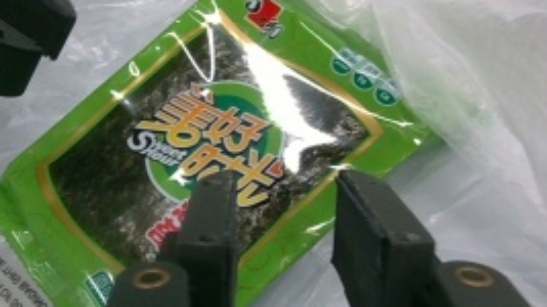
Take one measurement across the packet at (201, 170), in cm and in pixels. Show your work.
Actual size ~ 13.9 cm
Endpoints: (48, 296), (361, 39)
Size in the image = sqrt((361 - 48)**2 + (296 - 39)**2) = 405 px
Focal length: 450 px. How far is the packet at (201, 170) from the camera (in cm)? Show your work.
Depth = focal length * actual size / size in the image = 450 * 13.9 / 405 = 15.4 cm
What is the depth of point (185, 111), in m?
0.164
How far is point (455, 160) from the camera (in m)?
0.153
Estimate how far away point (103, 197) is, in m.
0.155
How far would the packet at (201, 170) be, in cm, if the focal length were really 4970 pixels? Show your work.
Depth = focal length * actual size / size in the image = 4970 * 13.9 / 405 = 170.6 cm
